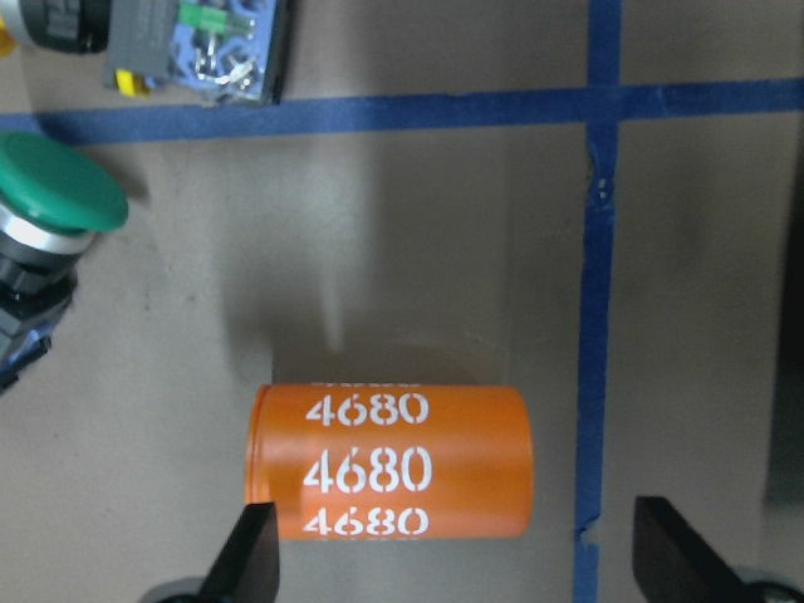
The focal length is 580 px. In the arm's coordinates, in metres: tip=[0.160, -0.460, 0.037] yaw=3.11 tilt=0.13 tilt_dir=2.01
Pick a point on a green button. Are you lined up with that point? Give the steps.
Green button: pixel (52, 185)
Spot straight below the gripper: (449, 506)
Error right in the picture ≈ -0.102 m
Error up in the picture ≈ 0.090 m
Picture right, in the arm's axes = (cos(yaw), sin(yaw)) = (cos(3.11), sin(3.11)) = (-1.000, 0.032)
Picture up, in the arm's axes = (-sin(yaw), cos(yaw)) = (-0.032, -1.000)
Move = error right × picture right + error up × picture up = -0.102 × (-1.000, 0.032) + 0.090 × (-0.032, -1.000) = (0.099, -0.093) m
Goal = tip + move = (0.160, -0.460) + (0.099, -0.093) = (0.259, -0.553) m
Length of the move = √(0.099² + (-0.093)²) = 0.136 m
Lined up (within 0.02 m)? 0.136 ≥ 0.02, so no
